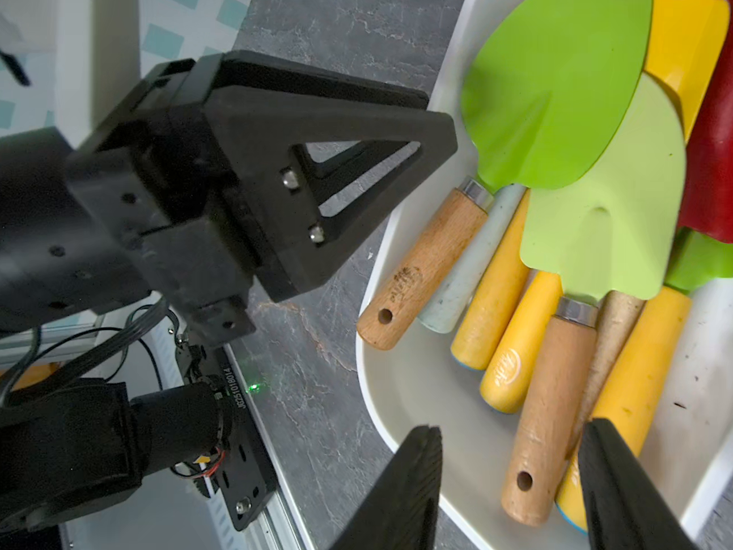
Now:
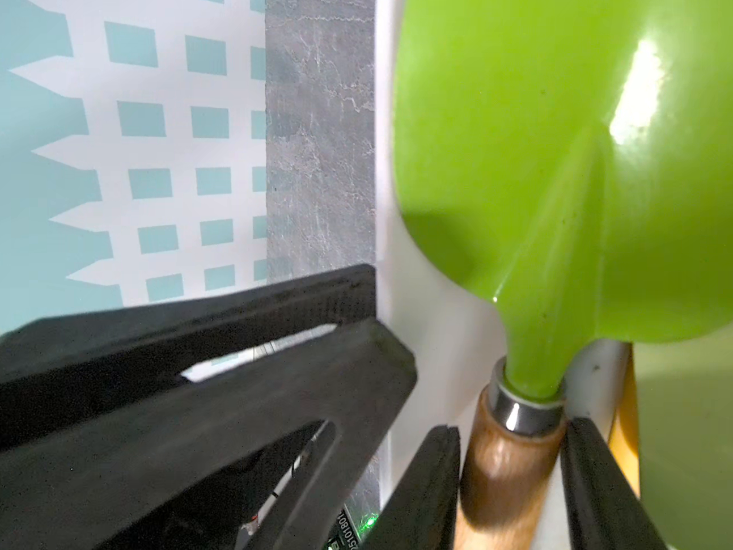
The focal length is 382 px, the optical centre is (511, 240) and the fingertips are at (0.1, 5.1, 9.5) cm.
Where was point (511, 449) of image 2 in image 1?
[466, 207]
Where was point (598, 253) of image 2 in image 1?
[533, 142]
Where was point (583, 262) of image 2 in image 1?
[526, 141]
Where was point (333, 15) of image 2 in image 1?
out of view
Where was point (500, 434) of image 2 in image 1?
[464, 200]
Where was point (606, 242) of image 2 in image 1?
[538, 139]
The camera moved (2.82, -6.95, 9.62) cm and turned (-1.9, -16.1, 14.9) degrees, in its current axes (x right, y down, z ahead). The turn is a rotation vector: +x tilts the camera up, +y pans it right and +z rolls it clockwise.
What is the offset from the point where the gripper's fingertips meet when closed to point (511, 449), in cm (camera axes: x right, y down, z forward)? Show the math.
In image 1: (466, 207)
Lens distortion: small
Without the rotation = (466, 207) rotated by (1.9, 16.1, -14.9) degrees = (564, 193)
Parallax in y = 193 - 449 = -256 px
Pixels from centre = 193 - 240 = -47 px
Depth = (focal length · move down - pixels from centre · move ahead) / parallax = (382 · (-6.95) - (-47) · 9.62) / (-256) = (-2654.9 - (-452.14)) / (-256) = -2202.76 / (-256) = 8.6 cm
Right of the camera ≈ 0.0 cm
Down from the camera ≈ 4.4 cm
From the fingertips = (right, down, depth) - fingertips = (0.0, 4.4, 8.6) - (0.1, 5.1, 9.5) = (-0.1, -0.7, -0.9) cm
Between the fingers? maybe
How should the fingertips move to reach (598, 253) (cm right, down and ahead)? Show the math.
In image 1: (533, 142)
Lens distortion: small, but non-square pixels can throw off triangulation
Depth by eye ≈ 7.7 cm
Right of the camera = (x - centre x) · depth / focal length = (598 - 511) · 7.7 / 382 = 1.8 cm
Down from the camera = (y - centre y) · depth / focal length = (253 - 240) · 7.7 / 382 = 0.3 cm
From the fingertips = (right, down, depth) - fingertips = (1.8, 0.3, 7.7) - (0.1, 5.1, 9.5) = (1.7, -4.8, -1.8) cm
Between the fingers? no
